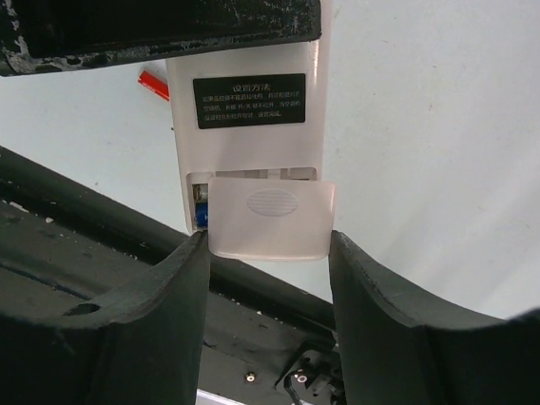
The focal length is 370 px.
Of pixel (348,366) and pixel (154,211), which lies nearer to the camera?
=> pixel (348,366)
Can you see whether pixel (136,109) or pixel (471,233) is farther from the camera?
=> pixel (471,233)
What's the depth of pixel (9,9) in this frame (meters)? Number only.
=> 0.088
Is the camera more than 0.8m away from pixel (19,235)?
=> No.
